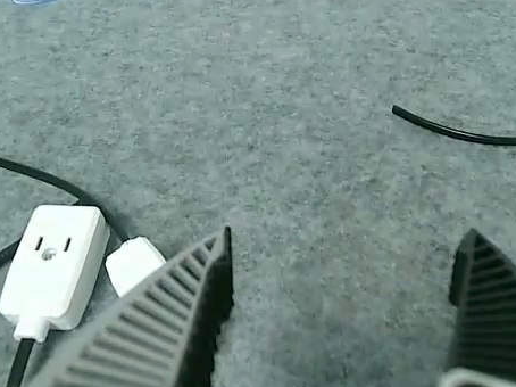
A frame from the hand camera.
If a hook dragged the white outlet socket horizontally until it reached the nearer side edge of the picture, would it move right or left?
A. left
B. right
A

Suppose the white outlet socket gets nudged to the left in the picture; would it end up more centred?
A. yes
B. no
B

